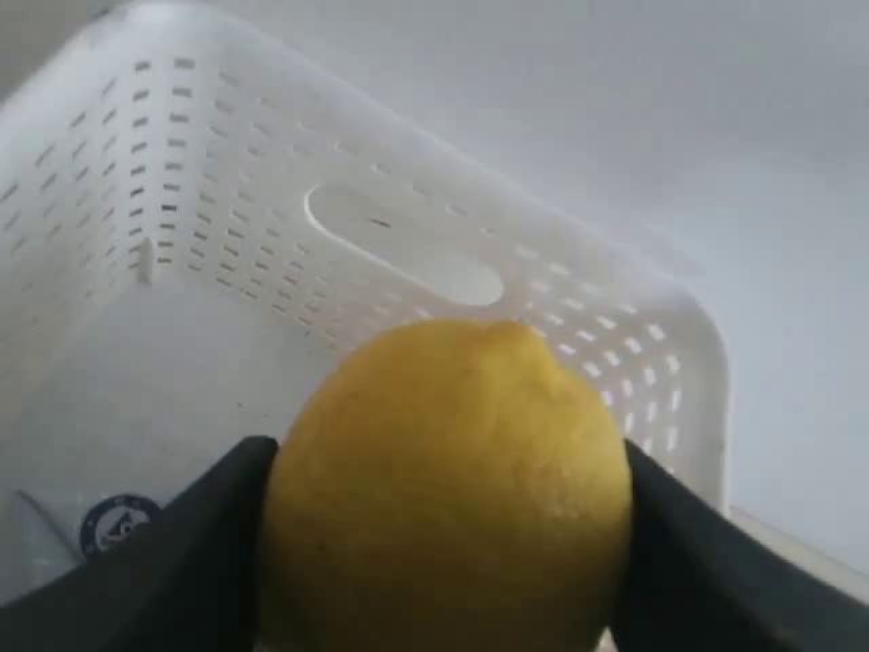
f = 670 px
<question>What is the current distance between the fingertips and the lemon near x=448, y=491? (in centimeters) Answer in JSON.</question>
<answer>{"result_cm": 4.2}</answer>
